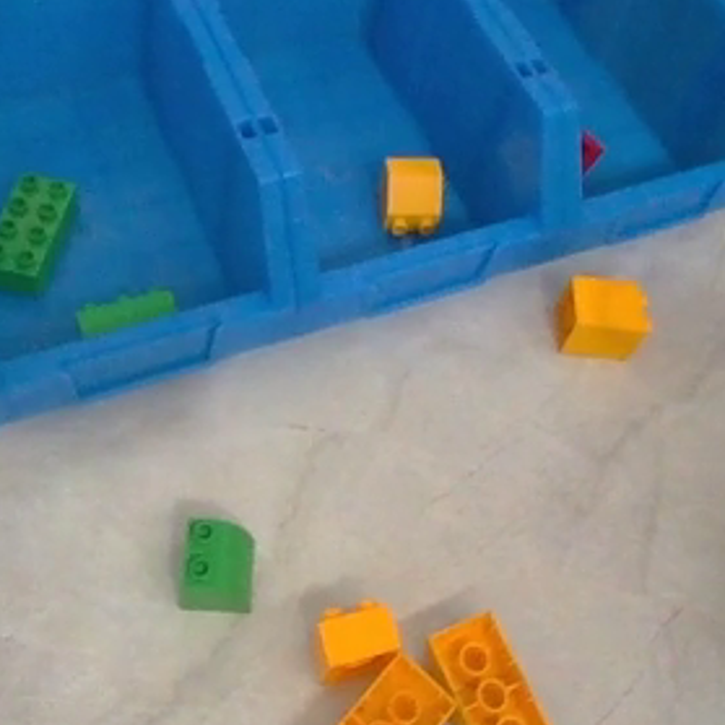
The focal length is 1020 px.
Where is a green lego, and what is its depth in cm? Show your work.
Pixel: (22, 248)
Edge pixels: (4, 290), (52, 180)
Span in pixels = sqrt((52 - 4)**2 + (290 - 180)**2) = 120 px
True span ~ 6.6 cm
Distance from the camera = focal length * true span / span in pixels = 1020 * 6.6 / 120 = 56.1 cm
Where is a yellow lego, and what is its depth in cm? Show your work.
Pixel: (502, 723)
Edge pixels: (457, 715), (524, 681)
Span in pixels = sqrt((524 - 457)**2 + (715 - 681)**2) = 75 px
True span ~ 3.2 cm
Distance from the camera = focal length * true span / span in pixels = 1020 * 3.2 / 75 = 43.5 cm
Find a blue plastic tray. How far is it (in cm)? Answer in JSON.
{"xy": [224, 66], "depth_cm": 50.3}
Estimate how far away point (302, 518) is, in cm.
48.5
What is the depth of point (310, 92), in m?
0.653
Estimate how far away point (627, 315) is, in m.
0.546
